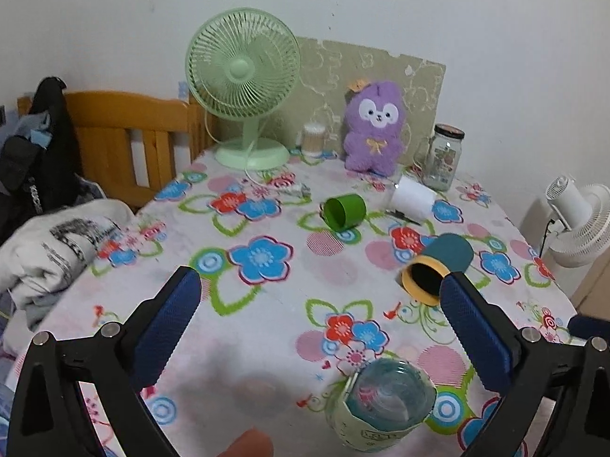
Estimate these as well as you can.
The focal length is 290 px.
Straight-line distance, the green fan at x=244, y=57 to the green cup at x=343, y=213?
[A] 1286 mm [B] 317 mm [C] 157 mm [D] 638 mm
B
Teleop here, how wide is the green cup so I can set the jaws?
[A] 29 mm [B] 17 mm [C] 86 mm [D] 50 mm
D
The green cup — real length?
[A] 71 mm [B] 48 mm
A
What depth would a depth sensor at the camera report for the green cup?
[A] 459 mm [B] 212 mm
A
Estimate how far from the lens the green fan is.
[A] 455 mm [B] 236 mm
A
